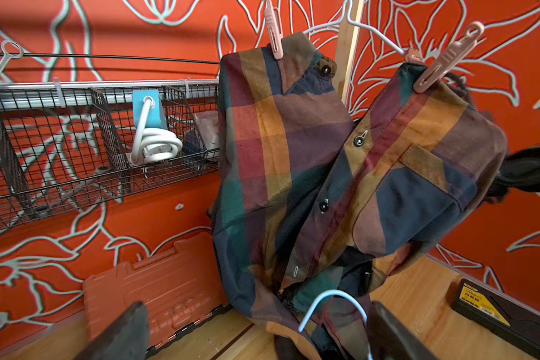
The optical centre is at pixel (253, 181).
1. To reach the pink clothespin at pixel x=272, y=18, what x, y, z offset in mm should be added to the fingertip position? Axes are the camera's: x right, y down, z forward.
(17, -243, 215)
